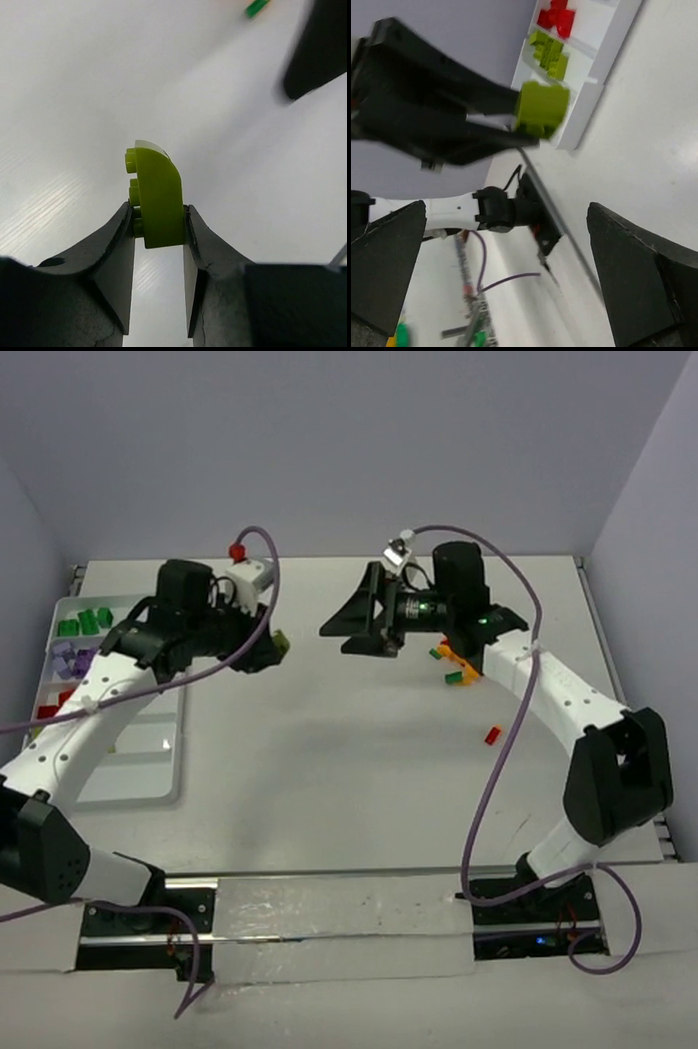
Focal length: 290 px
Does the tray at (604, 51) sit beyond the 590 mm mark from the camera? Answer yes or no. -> no
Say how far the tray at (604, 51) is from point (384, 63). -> 346 mm
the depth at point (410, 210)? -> 128 mm
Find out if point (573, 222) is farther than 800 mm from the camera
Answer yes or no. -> no
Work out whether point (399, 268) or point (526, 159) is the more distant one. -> point (526, 159)
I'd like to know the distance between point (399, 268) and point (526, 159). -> 595 mm
